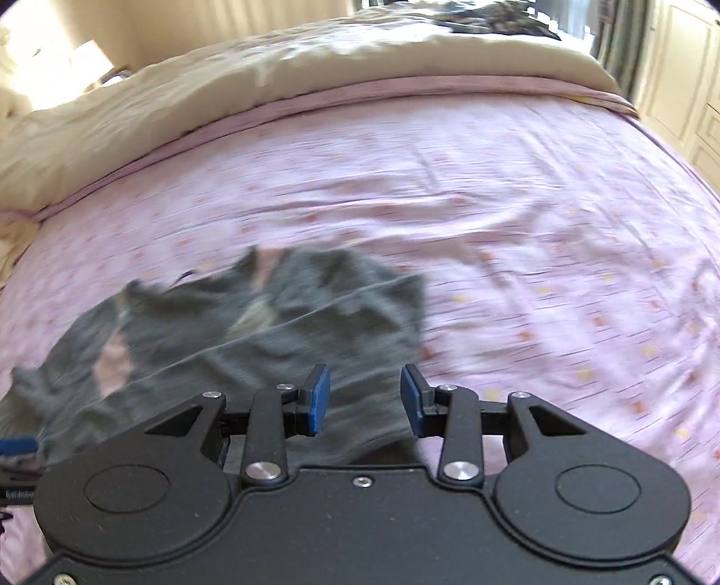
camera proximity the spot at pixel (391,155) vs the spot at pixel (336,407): spot at pixel (336,407)
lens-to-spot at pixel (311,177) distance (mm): 395
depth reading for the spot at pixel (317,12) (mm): 1292
